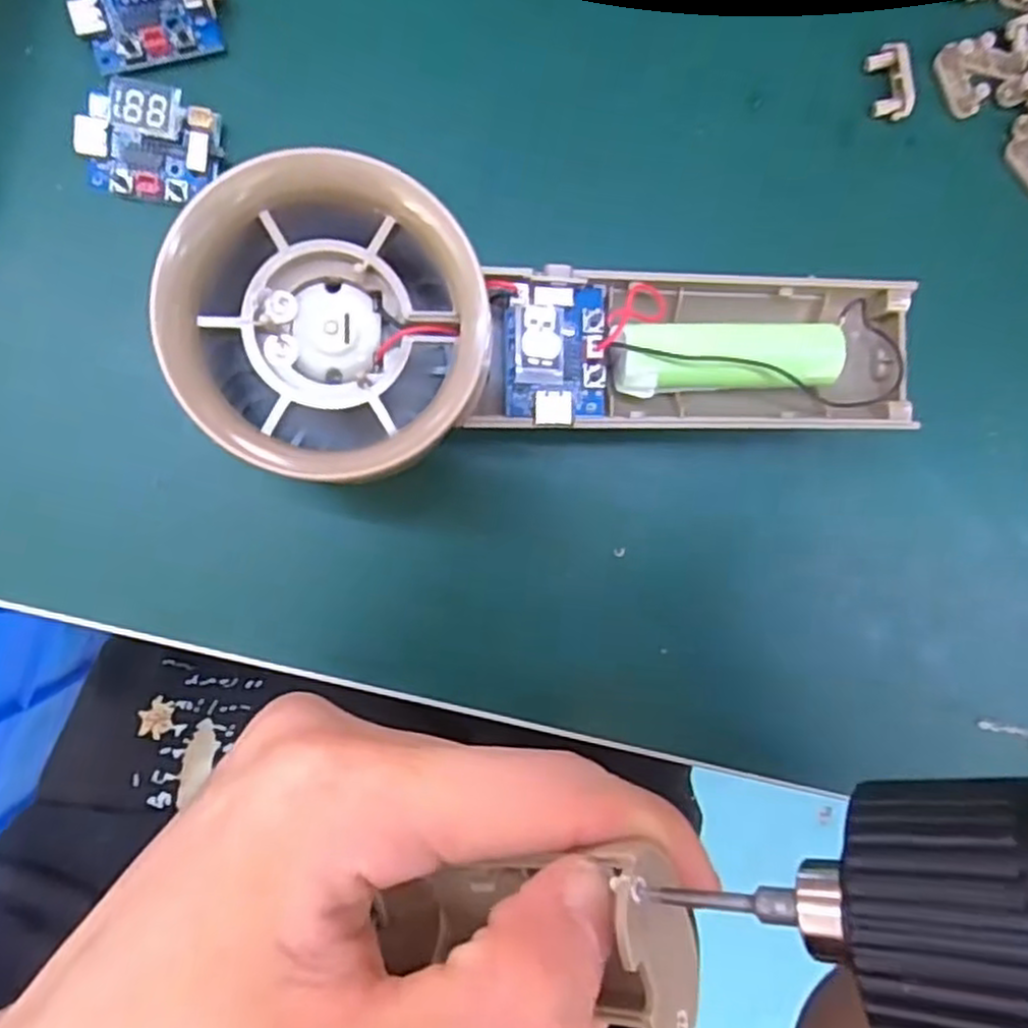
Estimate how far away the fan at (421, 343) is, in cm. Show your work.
Edges: (149, 314), (905, 314)
Physical size ~ 16.8 cm
Size in the image = 905 - 149 = 756 px
Focal length ~ 740 px
Depth = focal length * physical size / size in the image = 740 * 16.8 / 756 = 16.4 cm
